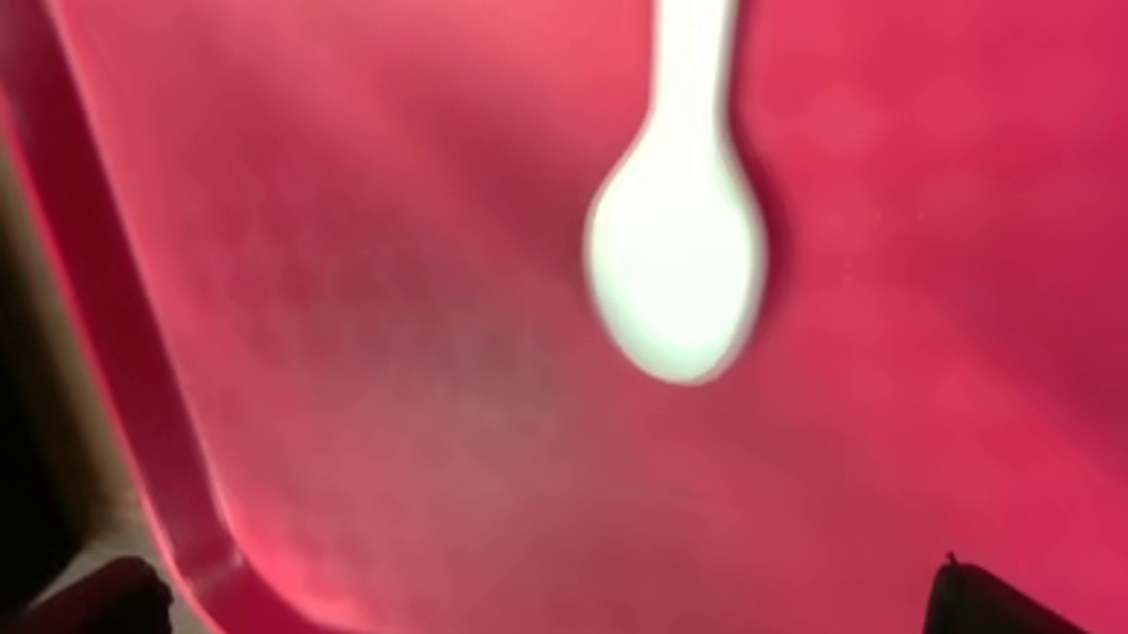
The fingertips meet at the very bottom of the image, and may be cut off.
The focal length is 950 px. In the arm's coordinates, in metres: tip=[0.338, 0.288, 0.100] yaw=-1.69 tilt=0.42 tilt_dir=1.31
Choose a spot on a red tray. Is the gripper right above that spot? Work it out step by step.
Red tray: at (1112, 77)
Going straight down, the gripper lands at: (751, 284)
Offset right in the picture ≈ 0.052 m
Offset up in the picture ≈ 0.040 m
Picture right, in the arm's axes = (cos(yaw), sin(yaw)) = (cos(-1.69), sin(-1.69)) = (-0.119, -0.993)
Picture up, in the arm's axes = (-sin(yaw), cos(yaw)) = (0.993, -0.119)
Move = offset right × picture right + offset up × picture up = 0.052 × (-0.119, -0.993) + 0.040 × (0.993, -0.119) = (0.034, -0.056) m
New position = tip + move = (0.338, 0.288) + (0.034, -0.056) = (0.372, 0.232) m
Length of the move = √(0.034² + (-0.056)²) = 0.066 m
Lined up (within 0.02 m)? 0.066 ≥ 0.02, so no
